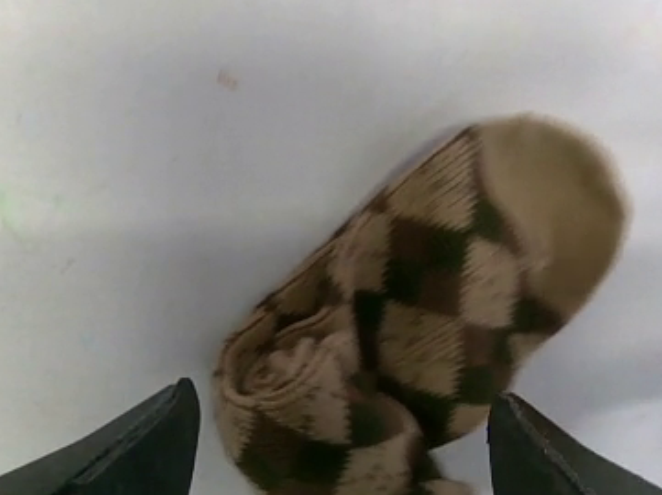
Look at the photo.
(1) How far ahead of the fingertips is the tan sock @ <380, 352>, measured along the gripper's pointing direction? Round it.
Solution: approx. 2 inches
